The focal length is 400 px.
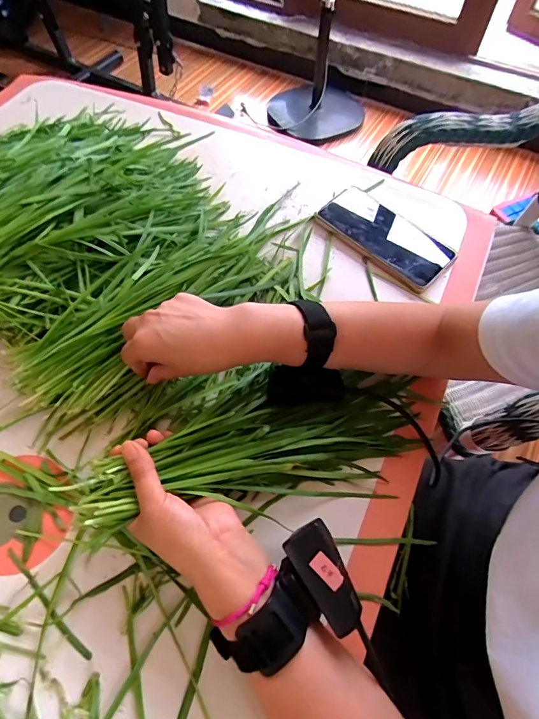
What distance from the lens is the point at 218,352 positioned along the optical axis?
32.1 centimetres

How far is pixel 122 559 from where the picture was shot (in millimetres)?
328

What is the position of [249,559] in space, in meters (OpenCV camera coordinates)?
(-0.014, 0.141, 0.279)

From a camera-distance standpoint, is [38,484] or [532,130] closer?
[38,484]

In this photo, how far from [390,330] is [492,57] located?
2.403 metres

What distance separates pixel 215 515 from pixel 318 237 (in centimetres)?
35.2

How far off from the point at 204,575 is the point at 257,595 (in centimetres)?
3.8

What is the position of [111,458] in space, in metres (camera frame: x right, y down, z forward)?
(-0.121, 0.076, 0.304)

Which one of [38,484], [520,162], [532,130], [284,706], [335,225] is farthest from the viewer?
[520,162]

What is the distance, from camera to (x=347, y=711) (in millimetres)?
245

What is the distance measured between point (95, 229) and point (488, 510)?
1.689 feet

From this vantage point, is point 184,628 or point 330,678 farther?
point 184,628

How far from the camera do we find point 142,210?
47.0 centimetres

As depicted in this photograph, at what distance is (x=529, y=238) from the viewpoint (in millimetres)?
994

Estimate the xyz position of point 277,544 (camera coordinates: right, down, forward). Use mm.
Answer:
(7, 155, 332)

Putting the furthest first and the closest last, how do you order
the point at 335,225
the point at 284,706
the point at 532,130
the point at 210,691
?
the point at 532,130 → the point at 335,225 → the point at 210,691 → the point at 284,706

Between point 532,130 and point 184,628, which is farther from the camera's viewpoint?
point 532,130

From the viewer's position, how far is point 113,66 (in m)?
2.242

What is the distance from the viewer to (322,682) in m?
0.250

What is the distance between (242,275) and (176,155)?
0.256 meters

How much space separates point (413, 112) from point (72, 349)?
236.6 cm

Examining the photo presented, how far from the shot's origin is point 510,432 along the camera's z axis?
1.962 ft

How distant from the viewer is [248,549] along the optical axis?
0.283m
